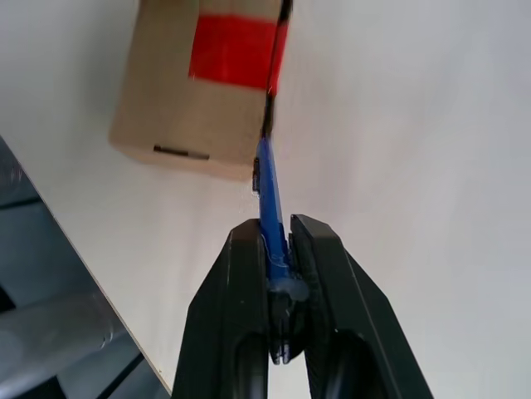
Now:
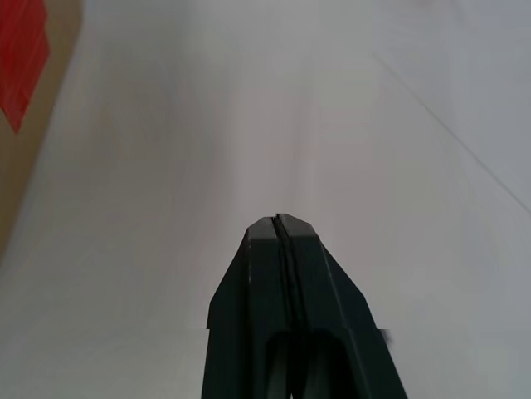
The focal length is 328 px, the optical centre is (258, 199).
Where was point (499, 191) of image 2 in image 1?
out of view
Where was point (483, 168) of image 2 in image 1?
out of view
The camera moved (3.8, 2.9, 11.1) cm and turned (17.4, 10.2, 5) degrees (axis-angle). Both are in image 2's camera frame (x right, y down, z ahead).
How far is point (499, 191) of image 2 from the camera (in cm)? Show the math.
In image 1: out of view, so can't triangulate
Estimated depth ≈ 21.8 cm
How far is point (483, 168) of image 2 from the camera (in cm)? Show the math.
In image 1: out of view, so can't triangulate
Estimated depth ≈ 22.3 cm
